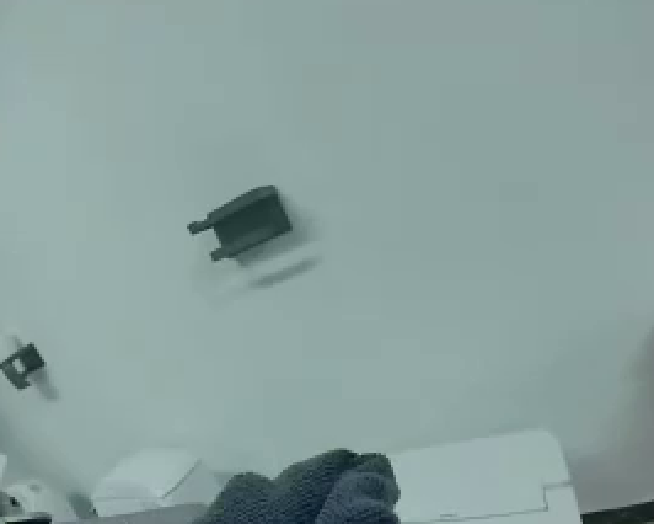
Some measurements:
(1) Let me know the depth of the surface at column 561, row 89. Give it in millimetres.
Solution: 583
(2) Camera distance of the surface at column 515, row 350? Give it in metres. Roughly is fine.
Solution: 0.71
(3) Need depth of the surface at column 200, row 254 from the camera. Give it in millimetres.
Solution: 853
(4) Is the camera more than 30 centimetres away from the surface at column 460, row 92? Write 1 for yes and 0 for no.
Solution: 1
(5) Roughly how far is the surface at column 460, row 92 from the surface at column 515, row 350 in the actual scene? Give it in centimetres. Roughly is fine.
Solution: 50
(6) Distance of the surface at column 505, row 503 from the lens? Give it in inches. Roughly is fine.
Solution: 20
